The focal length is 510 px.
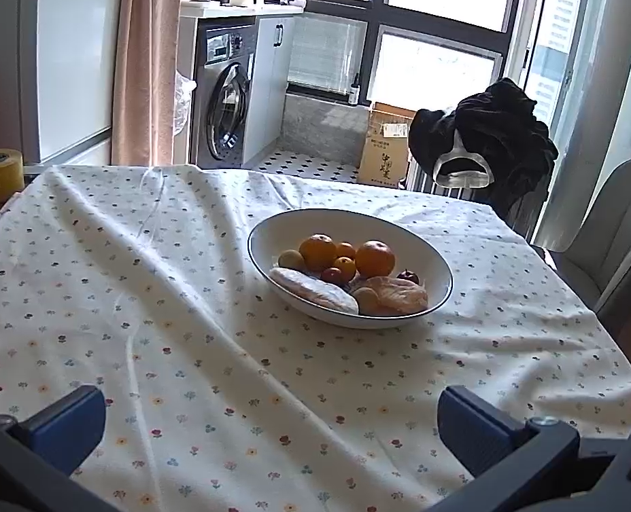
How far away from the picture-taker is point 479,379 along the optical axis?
42.8cm

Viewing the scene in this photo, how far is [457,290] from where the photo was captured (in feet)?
1.819

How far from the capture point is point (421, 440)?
0.357 m

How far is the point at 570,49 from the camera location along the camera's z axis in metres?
1.536

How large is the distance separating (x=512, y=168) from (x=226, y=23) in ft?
4.130

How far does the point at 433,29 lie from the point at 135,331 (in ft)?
9.403

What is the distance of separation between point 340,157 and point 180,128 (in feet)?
5.063

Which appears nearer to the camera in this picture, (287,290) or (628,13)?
(287,290)

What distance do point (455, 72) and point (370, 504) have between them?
3007 mm

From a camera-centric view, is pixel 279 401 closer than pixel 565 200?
Yes

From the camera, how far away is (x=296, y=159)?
3.045 m

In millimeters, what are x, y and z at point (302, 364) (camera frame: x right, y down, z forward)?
(-10, 89, 409)

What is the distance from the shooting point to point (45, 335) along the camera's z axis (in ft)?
1.216

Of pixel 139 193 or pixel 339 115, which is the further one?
pixel 339 115

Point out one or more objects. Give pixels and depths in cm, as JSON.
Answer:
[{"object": "white bowl", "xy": [430, 259], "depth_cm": 53.8}, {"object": "flowered tablecloth", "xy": [158, 306], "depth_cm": 43.4}]

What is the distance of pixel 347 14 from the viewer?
2814mm

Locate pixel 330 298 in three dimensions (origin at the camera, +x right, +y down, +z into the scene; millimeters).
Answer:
(13, 36, 435)

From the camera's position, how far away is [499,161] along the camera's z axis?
1.383 m
